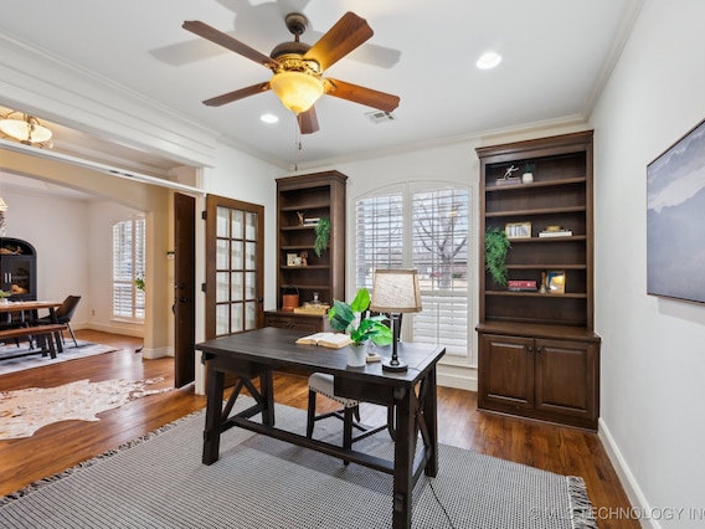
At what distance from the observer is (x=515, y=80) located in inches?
103

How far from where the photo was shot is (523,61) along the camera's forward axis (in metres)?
2.38

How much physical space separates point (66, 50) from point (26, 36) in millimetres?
194

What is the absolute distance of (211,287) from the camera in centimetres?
375

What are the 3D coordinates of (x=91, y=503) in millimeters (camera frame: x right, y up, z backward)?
(-1516, -1387, -1978)

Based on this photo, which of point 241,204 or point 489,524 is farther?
point 241,204

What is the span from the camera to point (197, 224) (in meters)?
3.78

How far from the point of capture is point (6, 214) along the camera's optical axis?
6.45 metres

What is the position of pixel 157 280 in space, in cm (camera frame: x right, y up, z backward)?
(-302, -24, -526)

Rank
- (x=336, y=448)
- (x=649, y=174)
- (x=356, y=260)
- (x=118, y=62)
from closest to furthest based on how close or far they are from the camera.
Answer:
(x=649, y=174), (x=336, y=448), (x=118, y=62), (x=356, y=260)

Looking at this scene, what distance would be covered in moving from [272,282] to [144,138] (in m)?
2.29

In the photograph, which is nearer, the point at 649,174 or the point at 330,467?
the point at 649,174

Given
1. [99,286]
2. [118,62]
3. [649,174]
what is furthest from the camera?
[99,286]

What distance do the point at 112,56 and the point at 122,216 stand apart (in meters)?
5.48

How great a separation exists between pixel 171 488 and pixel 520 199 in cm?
385

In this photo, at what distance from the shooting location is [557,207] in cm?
323

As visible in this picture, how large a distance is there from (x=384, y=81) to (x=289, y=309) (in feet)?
9.72

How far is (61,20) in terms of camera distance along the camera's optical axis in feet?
6.73

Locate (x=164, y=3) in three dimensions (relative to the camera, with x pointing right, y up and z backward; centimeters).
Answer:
(-106, 147, -191)

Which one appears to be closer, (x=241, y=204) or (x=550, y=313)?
(x=550, y=313)

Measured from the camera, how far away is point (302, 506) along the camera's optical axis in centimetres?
195

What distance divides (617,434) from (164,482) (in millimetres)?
3000

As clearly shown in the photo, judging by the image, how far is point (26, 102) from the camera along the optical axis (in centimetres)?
232
